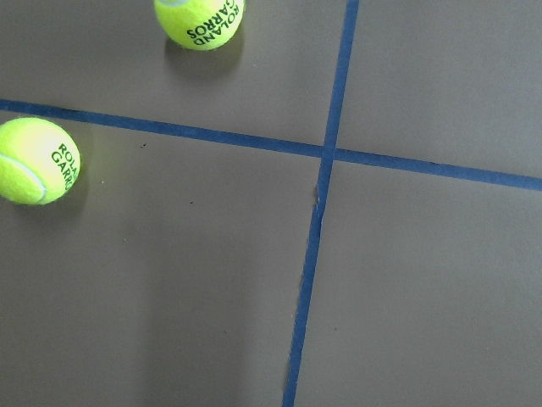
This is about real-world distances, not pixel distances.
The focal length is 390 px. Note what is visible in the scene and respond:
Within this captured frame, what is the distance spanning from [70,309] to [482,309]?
13.89 inches

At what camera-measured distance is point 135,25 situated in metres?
0.342

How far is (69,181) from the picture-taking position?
31.1 centimetres

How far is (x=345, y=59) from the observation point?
0.331 metres

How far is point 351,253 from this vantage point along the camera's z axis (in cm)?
33.1

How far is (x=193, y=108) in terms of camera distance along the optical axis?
13.33 inches

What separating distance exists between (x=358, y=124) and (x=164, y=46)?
0.180 metres

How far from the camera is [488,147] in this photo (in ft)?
1.065

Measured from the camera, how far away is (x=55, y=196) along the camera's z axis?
308mm

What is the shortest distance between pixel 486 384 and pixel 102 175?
371mm

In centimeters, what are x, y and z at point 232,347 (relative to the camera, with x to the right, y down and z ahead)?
(-3.4, 12.5, 33.7)

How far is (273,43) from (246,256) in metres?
0.183

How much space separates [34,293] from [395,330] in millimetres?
317

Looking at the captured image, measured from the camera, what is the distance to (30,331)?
0.347m

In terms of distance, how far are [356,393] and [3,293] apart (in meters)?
0.321

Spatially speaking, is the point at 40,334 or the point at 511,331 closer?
the point at 511,331

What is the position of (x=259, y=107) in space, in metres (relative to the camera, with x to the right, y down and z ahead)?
(-0.011, -0.081, 0.335)

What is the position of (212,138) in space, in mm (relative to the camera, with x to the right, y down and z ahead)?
(-52, -55, 337)

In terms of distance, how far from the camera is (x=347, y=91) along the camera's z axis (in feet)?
1.086
